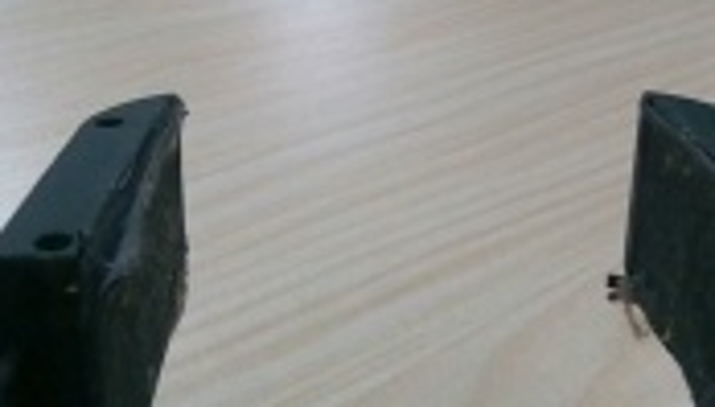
1. The spot at (30, 314) further away than the spot at (22, 133)?
no
2. Check which of the spot at (199, 14) and the spot at (470, 355) is farther from the camera.
the spot at (199, 14)
3. What's the depth to the spot at (417, 281) in inches? A rough figure will do.
8 inches
4. Range to the spot at (548, 236) in inches? A rough figure will do.
9 inches
5. Estimate how far from the lens the spot at (367, 203) is. (Unit: inches) A rough figure will do.
10 inches
6. Any idea how far the spot at (199, 14) is from the spot at (417, 281) in inches? A rough figure will do.
7 inches
